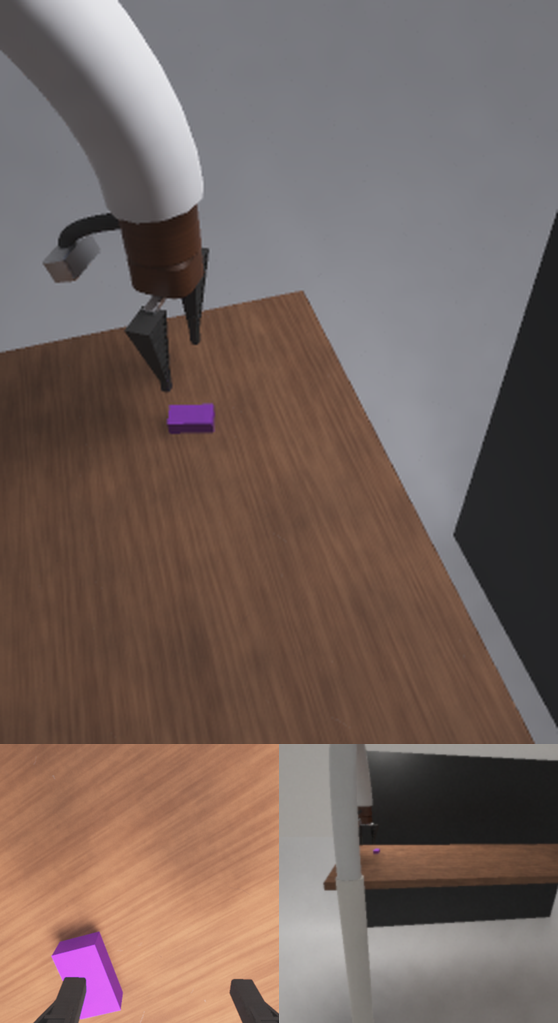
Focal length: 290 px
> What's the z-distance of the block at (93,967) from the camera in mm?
153
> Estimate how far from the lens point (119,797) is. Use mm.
139
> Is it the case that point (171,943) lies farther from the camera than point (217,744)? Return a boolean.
true
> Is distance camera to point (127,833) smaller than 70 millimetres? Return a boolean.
false
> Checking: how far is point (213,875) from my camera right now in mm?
150
